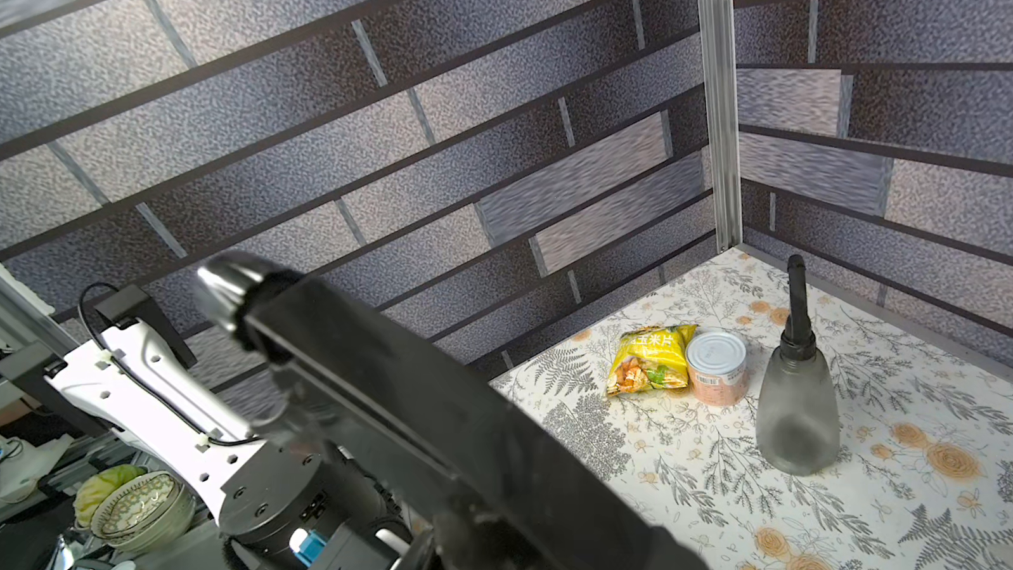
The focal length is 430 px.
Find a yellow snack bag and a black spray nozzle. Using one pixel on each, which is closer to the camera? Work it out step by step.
Yellow snack bag: pixel (649, 365), depth ~ 61.1 cm
Black spray nozzle: pixel (797, 344), depth ~ 41.1 cm
Comparison: 41.1 < 61.1
Closer to the camera: black spray nozzle
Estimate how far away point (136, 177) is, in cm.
50.2
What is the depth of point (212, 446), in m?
0.30
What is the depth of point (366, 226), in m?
0.62
